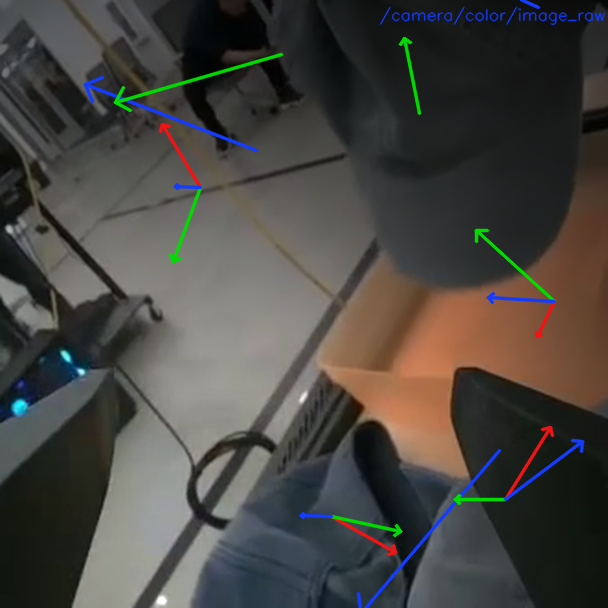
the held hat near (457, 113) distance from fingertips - 0.213 m
